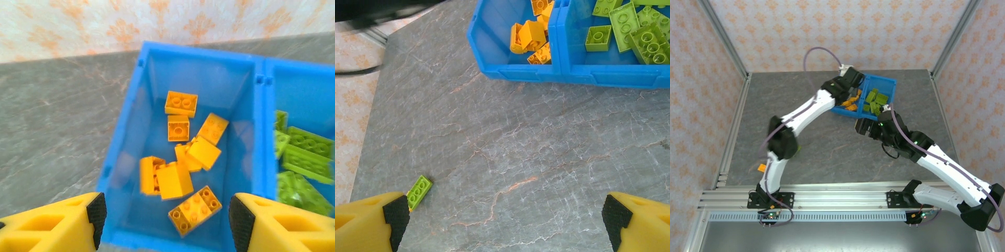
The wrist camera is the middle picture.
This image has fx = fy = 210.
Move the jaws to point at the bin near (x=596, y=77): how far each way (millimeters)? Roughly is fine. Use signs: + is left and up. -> -122, 11
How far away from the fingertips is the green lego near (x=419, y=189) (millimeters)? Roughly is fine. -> 387
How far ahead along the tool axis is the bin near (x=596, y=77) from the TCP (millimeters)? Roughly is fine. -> 202
